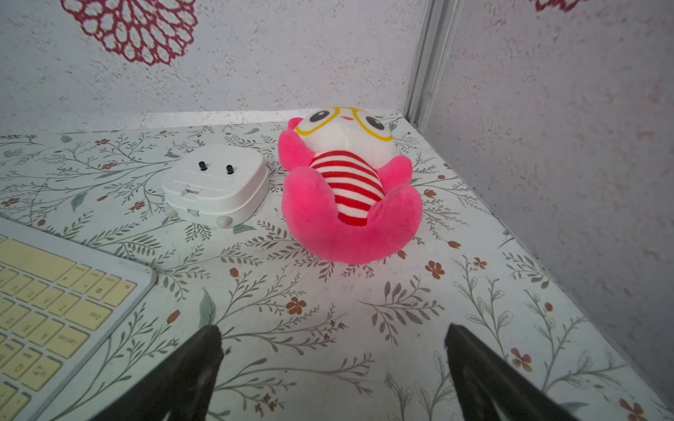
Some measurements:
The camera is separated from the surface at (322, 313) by 18.5 cm.
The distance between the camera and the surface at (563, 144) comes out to 25.1 cm.
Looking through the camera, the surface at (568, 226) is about 25.2 cm away.
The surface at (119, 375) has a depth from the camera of 15.3 cm.
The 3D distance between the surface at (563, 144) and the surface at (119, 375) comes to 43.0 cm.
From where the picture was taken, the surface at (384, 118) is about 46.1 cm away.
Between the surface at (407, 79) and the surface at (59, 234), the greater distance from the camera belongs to the surface at (407, 79).
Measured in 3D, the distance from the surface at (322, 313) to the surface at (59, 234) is 27.2 cm.
